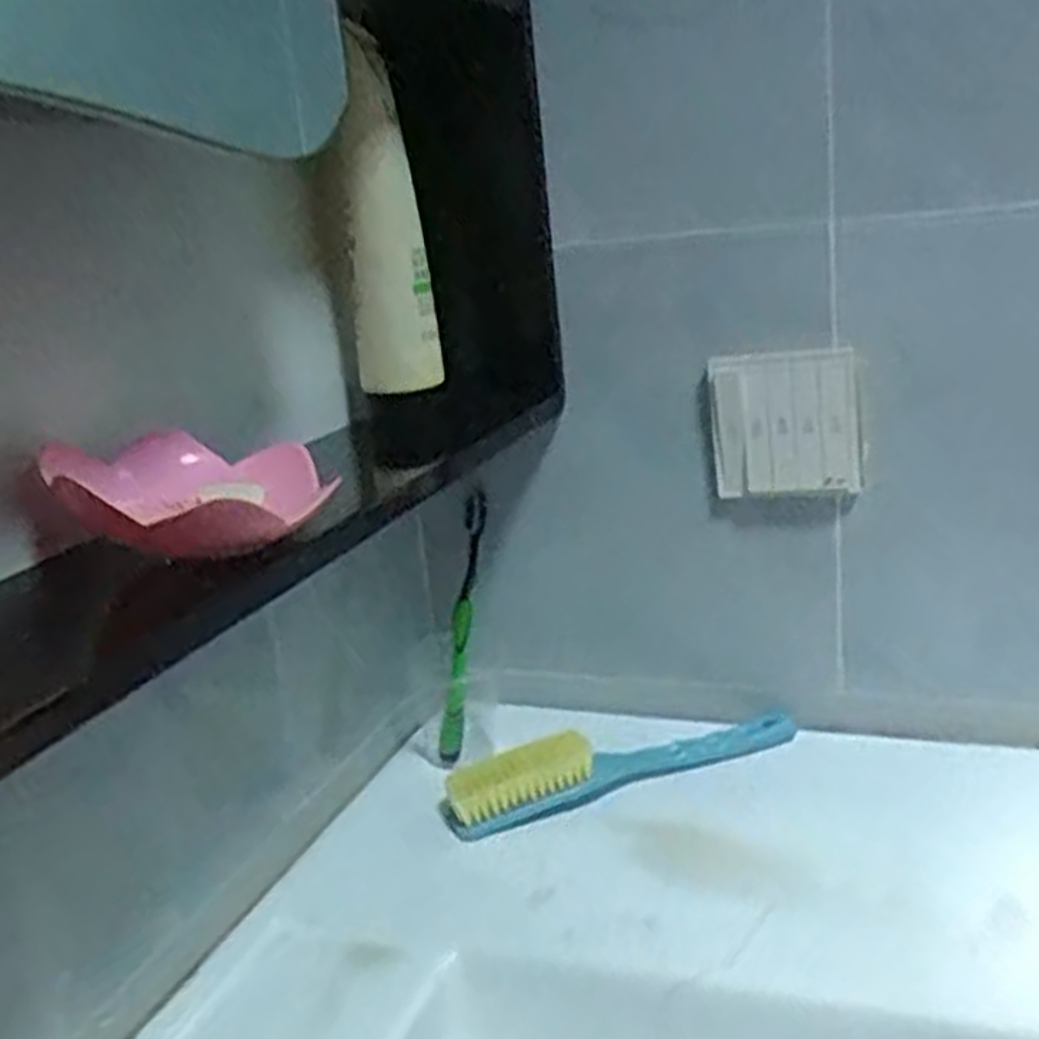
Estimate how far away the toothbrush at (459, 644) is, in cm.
71.9
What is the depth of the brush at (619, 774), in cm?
66.9
